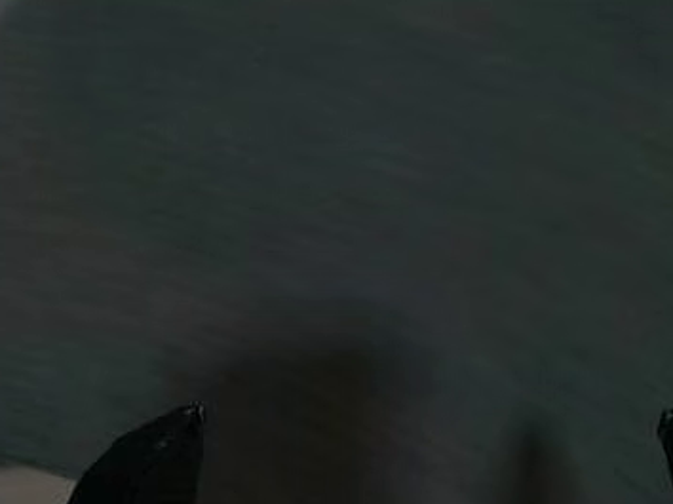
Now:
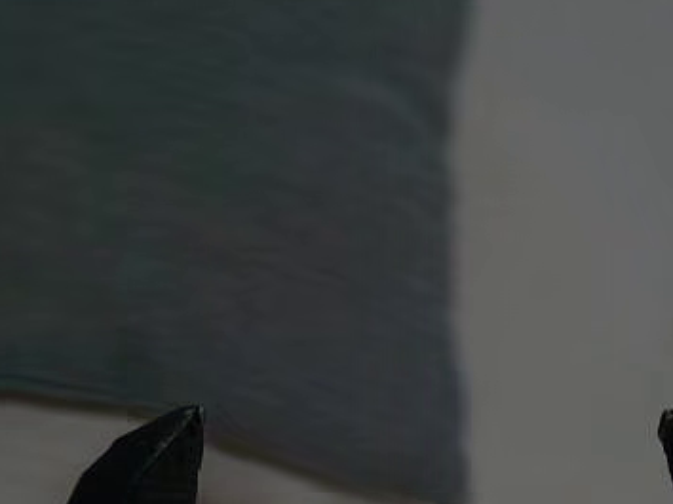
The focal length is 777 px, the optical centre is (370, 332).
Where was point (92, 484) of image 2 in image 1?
on the gripper
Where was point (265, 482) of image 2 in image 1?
out of view
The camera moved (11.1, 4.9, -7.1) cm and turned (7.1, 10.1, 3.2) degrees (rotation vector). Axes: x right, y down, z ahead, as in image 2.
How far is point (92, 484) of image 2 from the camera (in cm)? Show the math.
In image 1: it moves with the camera, so can't triangulate
Depth by eye ≈ 8.5 cm
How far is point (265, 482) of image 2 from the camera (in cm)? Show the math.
In image 1: out of view, so can't triangulate
Depth by eye ≈ 28.4 cm
